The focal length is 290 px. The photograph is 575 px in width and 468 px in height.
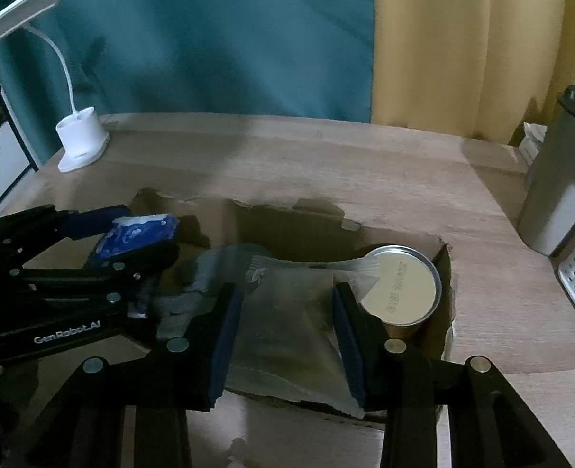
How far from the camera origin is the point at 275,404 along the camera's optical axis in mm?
180

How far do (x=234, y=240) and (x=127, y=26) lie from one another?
423 mm

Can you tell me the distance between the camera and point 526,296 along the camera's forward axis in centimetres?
19.9

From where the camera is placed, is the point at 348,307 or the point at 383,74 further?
the point at 383,74

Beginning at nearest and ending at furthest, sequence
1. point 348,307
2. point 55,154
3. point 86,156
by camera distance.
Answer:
point 348,307
point 86,156
point 55,154

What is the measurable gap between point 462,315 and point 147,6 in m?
0.560

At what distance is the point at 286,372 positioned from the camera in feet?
0.332

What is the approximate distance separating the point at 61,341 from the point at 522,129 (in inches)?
22.77

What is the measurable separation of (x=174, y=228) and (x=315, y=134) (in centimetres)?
28.2

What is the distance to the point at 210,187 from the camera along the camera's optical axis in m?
0.341

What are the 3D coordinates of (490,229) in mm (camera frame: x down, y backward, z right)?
(-1, -257, 216)

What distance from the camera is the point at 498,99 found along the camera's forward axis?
12.05 inches

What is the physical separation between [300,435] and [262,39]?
44.4cm

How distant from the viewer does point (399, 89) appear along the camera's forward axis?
0.348 meters

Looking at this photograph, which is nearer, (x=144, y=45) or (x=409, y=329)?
(x=409, y=329)

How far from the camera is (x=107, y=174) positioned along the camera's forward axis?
38.8 cm

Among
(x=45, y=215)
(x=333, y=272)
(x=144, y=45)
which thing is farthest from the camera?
(x=144, y=45)

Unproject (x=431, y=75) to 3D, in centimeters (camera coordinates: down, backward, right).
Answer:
(-20.7, -31.2, 19.3)

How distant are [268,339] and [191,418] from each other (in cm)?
13.3

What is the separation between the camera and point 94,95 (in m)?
0.484

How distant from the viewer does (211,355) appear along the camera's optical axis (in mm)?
75

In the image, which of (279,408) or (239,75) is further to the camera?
(239,75)

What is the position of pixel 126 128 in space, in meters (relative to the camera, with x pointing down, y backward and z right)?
(-0.204, -0.489, -0.321)
